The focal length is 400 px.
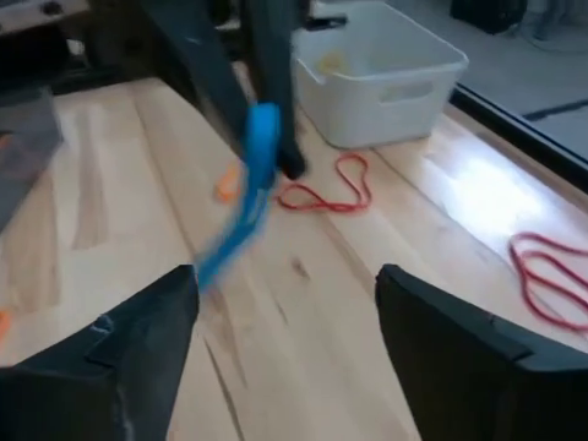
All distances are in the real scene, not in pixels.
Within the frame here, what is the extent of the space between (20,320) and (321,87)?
0.32m

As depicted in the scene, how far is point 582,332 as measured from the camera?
282 mm

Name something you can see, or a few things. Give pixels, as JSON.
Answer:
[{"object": "band", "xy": [251, 172]}]

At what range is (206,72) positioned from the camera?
10.5cm

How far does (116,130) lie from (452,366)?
43.9 cm

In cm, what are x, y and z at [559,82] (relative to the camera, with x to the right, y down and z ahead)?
(150.6, -78.8, 241.1)

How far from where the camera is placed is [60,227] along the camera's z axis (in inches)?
12.69

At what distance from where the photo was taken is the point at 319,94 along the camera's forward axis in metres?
0.40

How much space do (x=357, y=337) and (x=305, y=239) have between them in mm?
91

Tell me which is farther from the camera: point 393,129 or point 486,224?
point 393,129

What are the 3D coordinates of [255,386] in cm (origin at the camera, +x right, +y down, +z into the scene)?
(-2.4, 10.1, 24.0)

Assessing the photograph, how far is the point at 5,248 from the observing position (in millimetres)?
303

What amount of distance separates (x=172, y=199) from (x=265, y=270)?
0.12 meters

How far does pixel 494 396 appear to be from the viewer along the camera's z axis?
66 millimetres

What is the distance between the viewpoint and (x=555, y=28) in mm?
2979

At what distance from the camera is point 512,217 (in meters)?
0.36

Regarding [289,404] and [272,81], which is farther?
[289,404]

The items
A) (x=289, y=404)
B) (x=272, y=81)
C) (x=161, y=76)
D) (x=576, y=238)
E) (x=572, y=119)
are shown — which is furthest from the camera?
(x=572, y=119)
